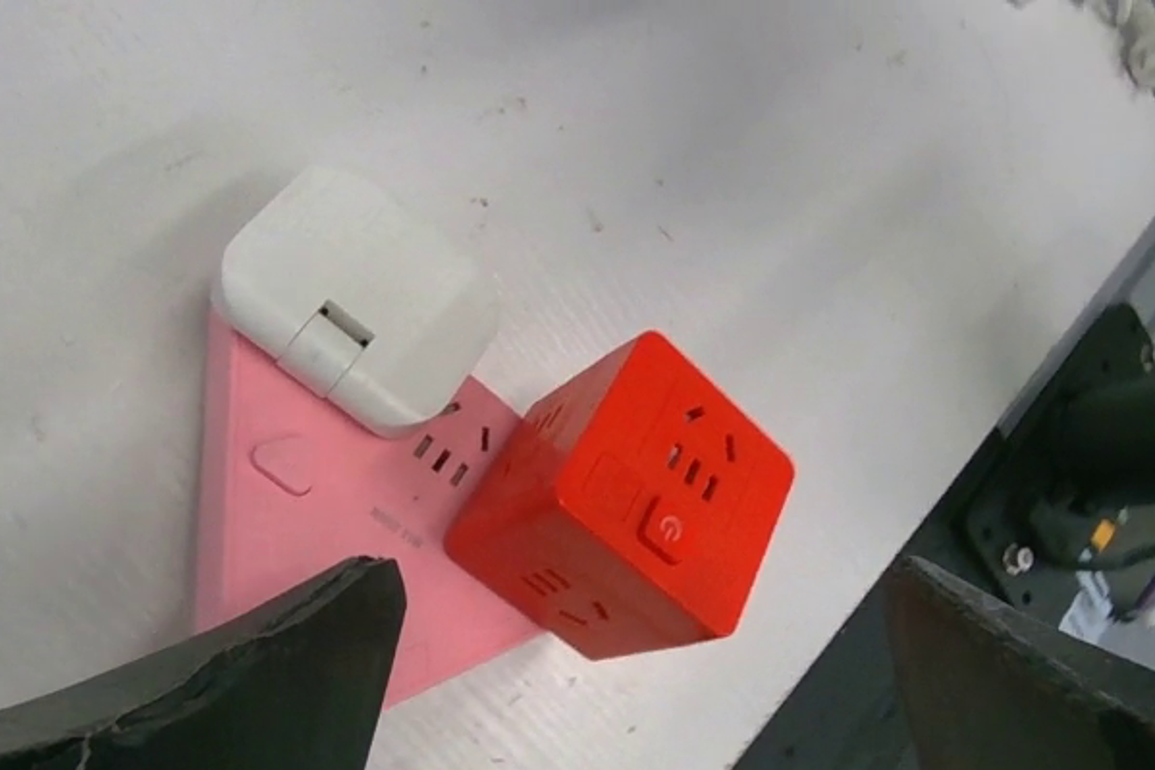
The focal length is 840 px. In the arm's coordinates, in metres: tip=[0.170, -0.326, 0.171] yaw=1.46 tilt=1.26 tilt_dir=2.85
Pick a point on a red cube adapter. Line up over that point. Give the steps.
Red cube adapter: pixel (610, 529)
Spot straight below the gripper: (469, 639)
Error right in the image ≈ 0.011 m
Error up in the image ≈ 0.017 m
Image right, in the arm's axes = (cos(yaw), sin(yaw)) = (cos(1.46), sin(1.46)) = (0.111, 0.994)
Image up, in the arm's axes = (-sin(yaw), cos(yaw)) = (-0.994, 0.111)
Move = error right × image right + error up × image up = 0.011 × (0.111, 0.994) + 0.017 × (-0.994, 0.111) = (-0.016, 0.013) m
Goal = tip + move = (0.170, -0.326) + (-0.016, 0.013) = (0.154, -0.313) m
Distance to move = √((-0.016)² + 0.013²) = 0.021 m
Lined up before moving (within 0.02 m)? 0.021 ≥ 0.02, so no
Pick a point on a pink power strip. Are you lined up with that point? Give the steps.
Pink power strip: pixel (321, 493)
Spot straight below the gripper: (469, 639)
Error right in the image ≈ -0.044 m
Error up in the image ≈ 0.032 m
Image right, in the arm's axes = (cos(yaw), sin(yaw)) = (cos(1.46), sin(1.46)) = (0.111, 0.994)
Image up, in the arm's axes = (-sin(yaw), cos(yaw)) = (-0.994, 0.111)
Move = error right × image right + error up × image up = -0.044 × (0.111, 0.994) + 0.032 × (-0.994, 0.111) = (-0.037, -0.040) m
Goal = tip + move = (0.170, -0.326) + (-0.037, -0.040) = (0.133, -0.366) m
Distance to move = √((-0.037)² + (-0.040)²) = 0.054 m
Lined up (within 0.02 m)? 0.054 ≥ 0.02, so no
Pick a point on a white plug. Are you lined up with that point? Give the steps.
White plug: pixel (349, 288)
Spot straight below the gripper: (469, 639)
Error right in the image ≈ -0.046 m
Error up in the image ≈ 0.082 m
Image right, in the arm's axes = (cos(yaw), sin(yaw)) = (cos(1.46), sin(1.46)) = (0.111, 0.994)
Image up, in the arm's axes = (-sin(yaw), cos(yaw)) = (-0.994, 0.111)
Move = error right × image right + error up × image up = -0.046 × (0.111, 0.994) + 0.082 × (-0.994, 0.111) = (-0.087, -0.037) m
Goal = tip + move = (0.170, -0.326) + (-0.087, -0.037) = (0.083, -0.363) m
Distance to move = √((-0.087)² + (-0.037)²) = 0.095 m
Lined up (within 0.02 m)? 0.095 ≥ 0.02, so no
